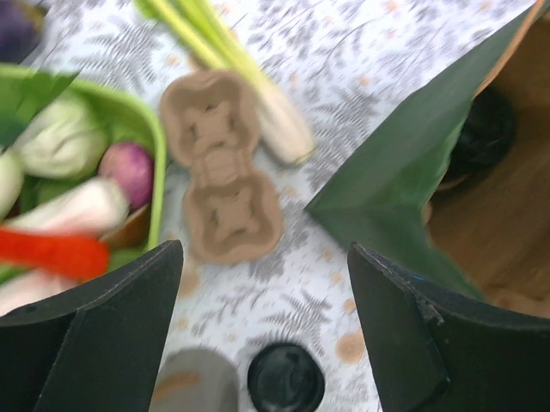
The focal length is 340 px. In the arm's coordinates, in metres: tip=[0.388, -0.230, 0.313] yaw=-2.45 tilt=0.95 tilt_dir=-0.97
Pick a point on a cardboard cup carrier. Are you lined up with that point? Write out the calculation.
Cardboard cup carrier: at (225, 167)
Spot straight below the gripper: (242, 238)
Gap right in the picture ≈ -0.020 m
Gap up in the picture ≈ 0.079 m
Picture right, in the arm's axes = (cos(yaw), sin(yaw)) = (cos(-2.45), sin(-2.45)) = (-0.770, -0.638)
Picture up, in the arm's axes = (-sin(yaw), cos(yaw)) = (0.638, -0.770)
Move = gap right * picture right + gap up * picture up = -0.020 * (-0.770, -0.638) + 0.079 * (0.638, -0.770) = (0.066, -0.048) m
New position = tip + move = (0.388, -0.230) + (0.066, -0.048) = (0.454, -0.278) m
Length of the move = sqrt(0.066^2 + (-0.048)^2) = 0.082 m
Lined up (within 0.02 m)? 0.082 >= 0.02, so no
